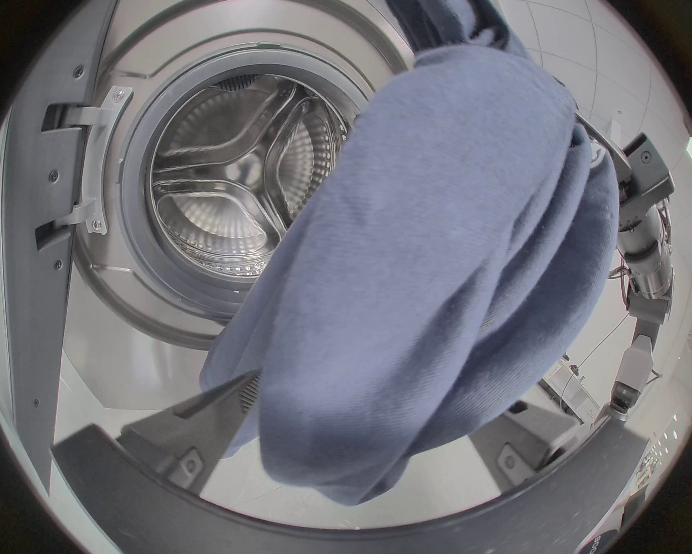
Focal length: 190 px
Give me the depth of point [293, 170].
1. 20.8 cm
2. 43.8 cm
2
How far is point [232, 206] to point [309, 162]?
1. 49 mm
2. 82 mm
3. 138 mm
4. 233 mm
4
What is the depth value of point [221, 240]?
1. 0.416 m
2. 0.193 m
1
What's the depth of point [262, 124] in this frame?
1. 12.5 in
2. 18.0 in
1
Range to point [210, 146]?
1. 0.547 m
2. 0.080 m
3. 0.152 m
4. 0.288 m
4
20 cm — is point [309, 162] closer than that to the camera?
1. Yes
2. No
2
